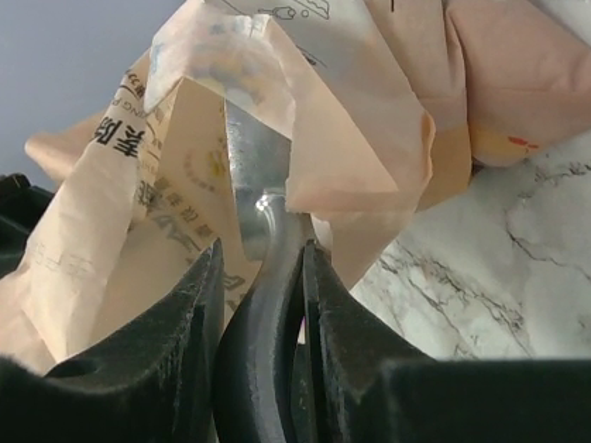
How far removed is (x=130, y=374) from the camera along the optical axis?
0.236 ft

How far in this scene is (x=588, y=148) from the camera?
21.8 centimetres

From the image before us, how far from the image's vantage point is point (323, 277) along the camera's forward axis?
12.0 centimetres

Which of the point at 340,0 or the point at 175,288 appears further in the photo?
the point at 340,0

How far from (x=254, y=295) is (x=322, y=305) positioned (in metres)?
0.03

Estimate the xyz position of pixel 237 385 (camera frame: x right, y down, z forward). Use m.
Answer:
(-0.011, 0.031, 0.107)

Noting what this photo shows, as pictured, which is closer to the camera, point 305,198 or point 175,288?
point 175,288

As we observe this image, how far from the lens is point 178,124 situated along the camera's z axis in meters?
0.18

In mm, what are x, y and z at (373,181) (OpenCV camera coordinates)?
(22, -11, 155)

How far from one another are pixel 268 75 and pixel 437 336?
21.1 centimetres

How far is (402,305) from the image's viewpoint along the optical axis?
0.34 metres

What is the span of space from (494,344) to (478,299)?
2.3 cm

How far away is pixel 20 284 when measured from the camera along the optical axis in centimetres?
20.5

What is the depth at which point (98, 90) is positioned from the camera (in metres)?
0.70

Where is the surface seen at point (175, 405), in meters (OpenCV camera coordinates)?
(-0.017, 0.026, 0.080)

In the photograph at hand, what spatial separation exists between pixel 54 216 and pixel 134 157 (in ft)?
0.10

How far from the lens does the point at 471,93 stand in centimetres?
21.3

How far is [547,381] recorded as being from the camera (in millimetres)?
34

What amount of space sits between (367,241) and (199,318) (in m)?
0.08

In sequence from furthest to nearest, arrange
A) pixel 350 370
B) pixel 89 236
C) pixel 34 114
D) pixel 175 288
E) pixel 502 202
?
pixel 34 114
pixel 502 202
pixel 89 236
pixel 175 288
pixel 350 370

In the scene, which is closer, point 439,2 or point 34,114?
point 439,2

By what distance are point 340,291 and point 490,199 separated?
181 millimetres

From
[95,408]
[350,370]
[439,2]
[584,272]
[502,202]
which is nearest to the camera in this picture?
[95,408]
